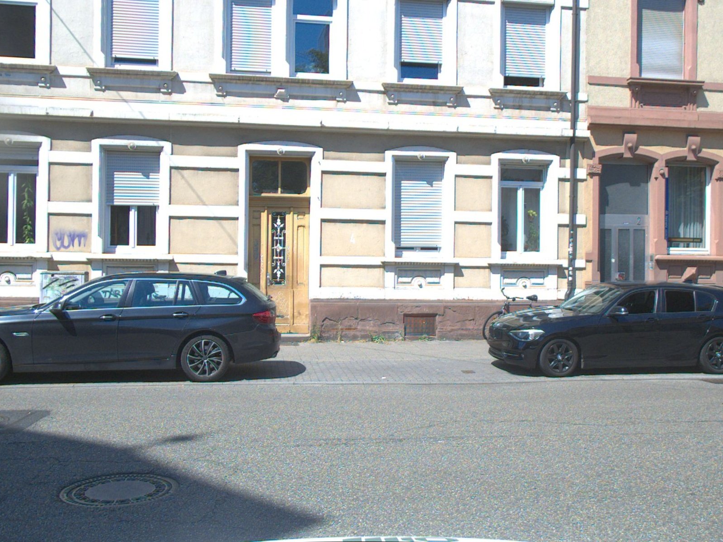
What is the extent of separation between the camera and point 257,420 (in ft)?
24.1

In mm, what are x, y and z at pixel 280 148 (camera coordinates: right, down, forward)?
(-1691, -2429, 15222)

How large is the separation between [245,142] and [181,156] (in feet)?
4.38

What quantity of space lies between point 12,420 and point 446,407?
15.3 feet

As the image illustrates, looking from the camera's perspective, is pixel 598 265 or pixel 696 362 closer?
pixel 696 362

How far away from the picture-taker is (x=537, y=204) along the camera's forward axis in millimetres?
16698

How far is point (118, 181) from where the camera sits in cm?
1497

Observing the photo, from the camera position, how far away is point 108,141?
14.7m

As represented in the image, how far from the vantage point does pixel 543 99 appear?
16.1 m

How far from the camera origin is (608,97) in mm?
16323

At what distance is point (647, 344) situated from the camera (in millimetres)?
11453

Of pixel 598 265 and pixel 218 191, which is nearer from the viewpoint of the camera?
pixel 218 191

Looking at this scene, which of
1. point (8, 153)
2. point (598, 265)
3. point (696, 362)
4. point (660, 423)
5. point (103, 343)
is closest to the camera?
point (660, 423)

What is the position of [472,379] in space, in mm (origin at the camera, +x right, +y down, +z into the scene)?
(1671, 1558, 10983)

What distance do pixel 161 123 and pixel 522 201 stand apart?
7.95 metres

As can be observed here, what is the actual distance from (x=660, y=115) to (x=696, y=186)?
2.06 metres

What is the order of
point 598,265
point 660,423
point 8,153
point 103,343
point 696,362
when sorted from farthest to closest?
1. point 598,265
2. point 8,153
3. point 696,362
4. point 103,343
5. point 660,423

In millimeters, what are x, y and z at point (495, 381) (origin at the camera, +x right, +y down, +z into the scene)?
(1983, 1560, 10783)

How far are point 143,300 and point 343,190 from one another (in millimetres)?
5339

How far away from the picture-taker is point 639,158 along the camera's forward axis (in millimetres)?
16620

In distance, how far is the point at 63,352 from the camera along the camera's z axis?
9.88 meters

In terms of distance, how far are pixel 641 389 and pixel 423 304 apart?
6260 millimetres

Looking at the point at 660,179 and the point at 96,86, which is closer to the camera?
the point at 96,86
